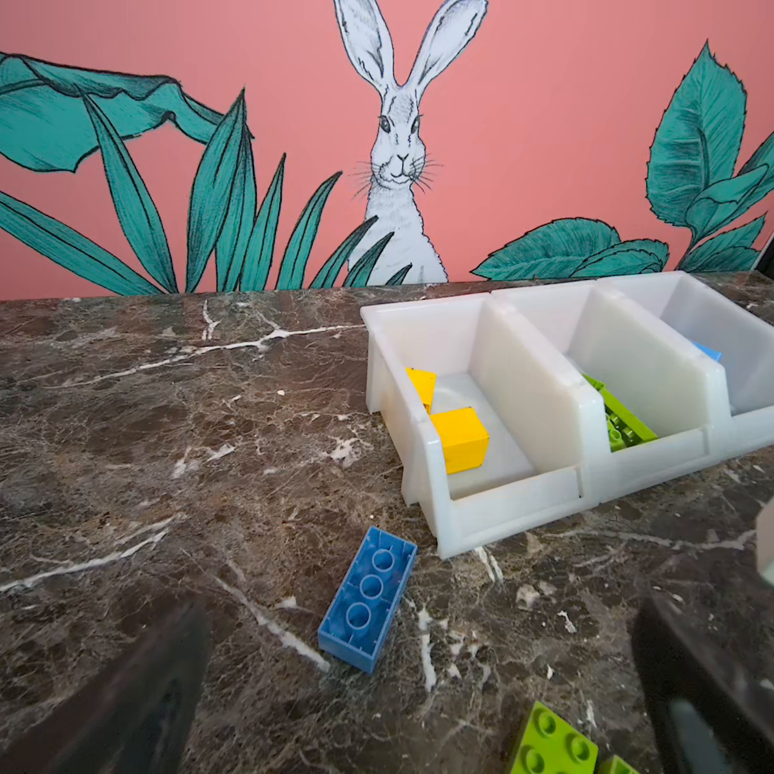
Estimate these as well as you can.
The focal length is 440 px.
Q1. The loose blue brick — how wide is it in reality?
A1. 3.4 centimeters

